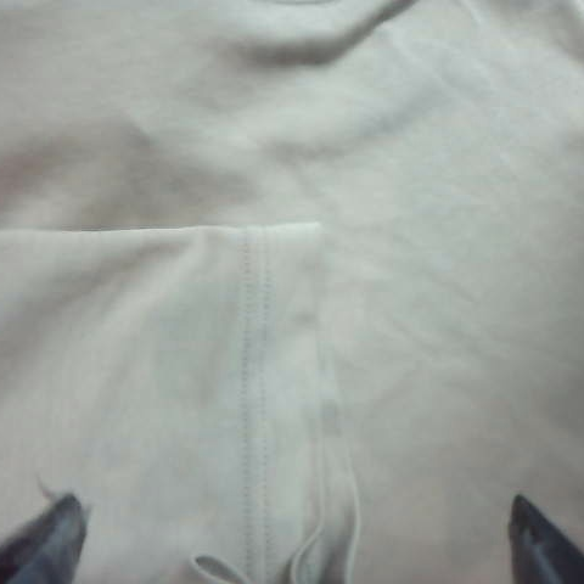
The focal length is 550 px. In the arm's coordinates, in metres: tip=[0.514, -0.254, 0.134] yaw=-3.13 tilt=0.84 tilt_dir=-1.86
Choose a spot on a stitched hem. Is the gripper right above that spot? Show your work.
Stitched hem: at (257, 402)
Spot straight below the gripper: (228, 488)
Gap right in the picture ≈ 0.007 m
Gap up in the picture ≈ 0.026 m
Picture right, in the arm's axes = (cos(yaw), sin(yaw)) = (cos(-3.13), sin(-3.13)) = (-1.000, -0.012)
Picture up, in the arm's axes = (-sin(yaw), cos(yaw)) = (0.012, -1.000)
Move = gap right · picture right + gap up · picture up = 0.007 · (-1.000, -0.012) + 0.026 · (0.012, -1.000) = (-0.007, -0.026) m
Goal = tip + move = (0.514, -0.254) + (-0.007, -0.026) = (0.507, -0.280) m
Distance to move = √((-0.007)² + (-0.026)²) = 0.027 m
Lined up (within 0.02 m)? 0.027 ≥ 0.02, so no
